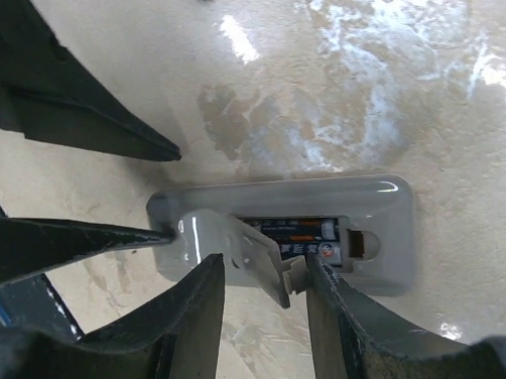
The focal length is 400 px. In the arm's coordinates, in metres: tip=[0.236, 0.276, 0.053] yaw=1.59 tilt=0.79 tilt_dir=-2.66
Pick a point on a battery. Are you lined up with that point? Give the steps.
Battery: at (309, 229)
Going straight down, the gripper lands at: (263, 262)
Error right in the picture ≈ 0.010 m
Error up in the picture ≈ 0.009 m
Picture right, in the arm's axes = (cos(yaw), sin(yaw)) = (cos(1.59), sin(1.59)) = (-0.019, 1.000)
Picture up, in the arm's axes = (-sin(yaw), cos(yaw)) = (-1.000, -0.019)
Move = error right * picture right + error up * picture up = 0.010 * (-0.019, 1.000) + 0.009 * (-1.000, -0.019) = (-0.009, 0.010) m
New position = tip + move = (0.236, 0.276) + (-0.009, 0.010) = (0.227, 0.286) m
Length of the move = sqrt((-0.009)^2 + 0.010^2) = 0.013 m
Lined up (within 0.02 m)? 0.013 < 0.02, so yes
